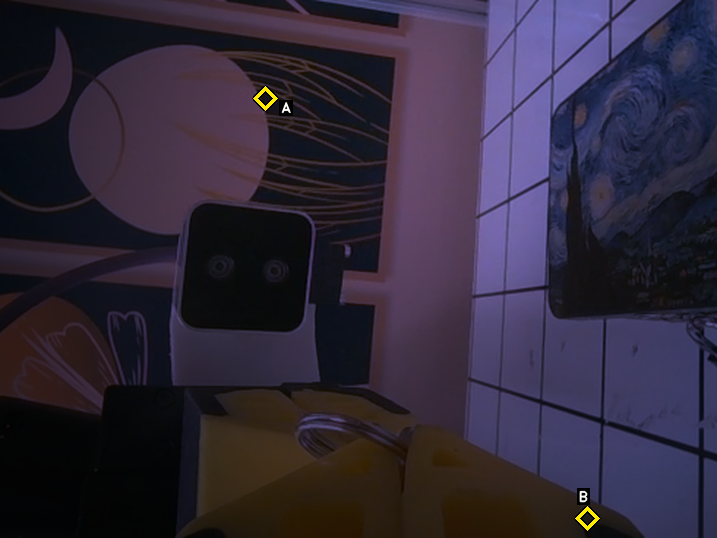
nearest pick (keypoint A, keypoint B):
keypoint B
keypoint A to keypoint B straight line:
77 centimetres
